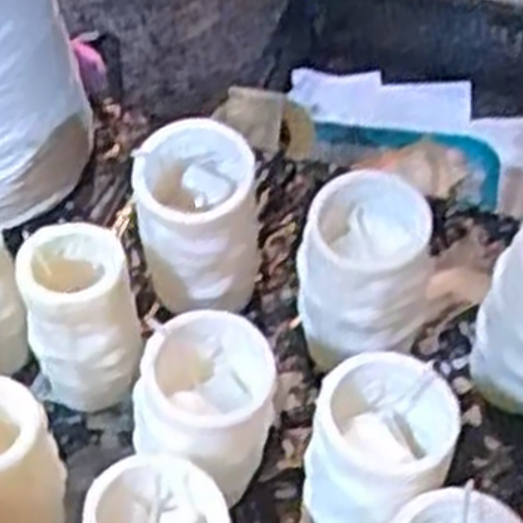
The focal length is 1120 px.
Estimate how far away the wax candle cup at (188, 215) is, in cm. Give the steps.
Edge pixels: (189, 118), (200, 310)
Real size ≈ 10.1 cm
Apparent size = √((200 - 189)² + (310 - 118)²) = 192 px
Depth = focal length × real size / apparent size = 1120 × 10.1 / 192 = 58.9 cm
